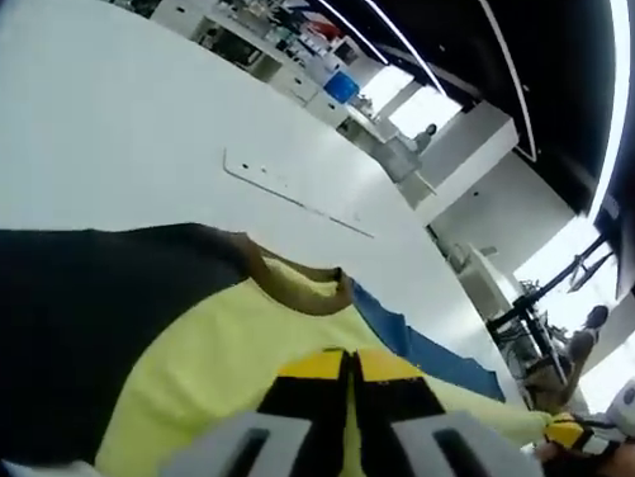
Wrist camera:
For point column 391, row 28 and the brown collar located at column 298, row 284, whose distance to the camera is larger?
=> point column 391, row 28
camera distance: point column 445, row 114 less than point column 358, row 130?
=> no
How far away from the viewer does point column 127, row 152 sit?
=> roughly 21 cm
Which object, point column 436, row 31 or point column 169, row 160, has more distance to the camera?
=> point column 436, row 31
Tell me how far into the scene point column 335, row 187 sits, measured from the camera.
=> roughly 53 cm
